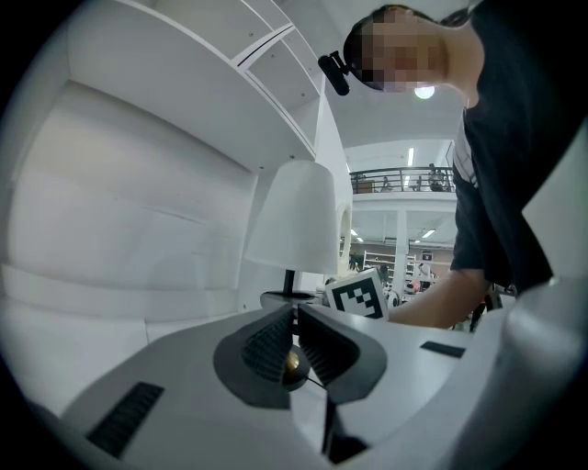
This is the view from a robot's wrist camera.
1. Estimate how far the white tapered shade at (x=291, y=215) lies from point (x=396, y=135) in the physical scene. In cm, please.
523.6 cm
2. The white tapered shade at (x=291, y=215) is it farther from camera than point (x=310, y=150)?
no
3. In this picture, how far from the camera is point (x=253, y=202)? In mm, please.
463 mm
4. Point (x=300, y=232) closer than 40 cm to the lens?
yes
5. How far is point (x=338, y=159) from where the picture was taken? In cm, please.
132.9 cm
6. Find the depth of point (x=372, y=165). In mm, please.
4784 mm
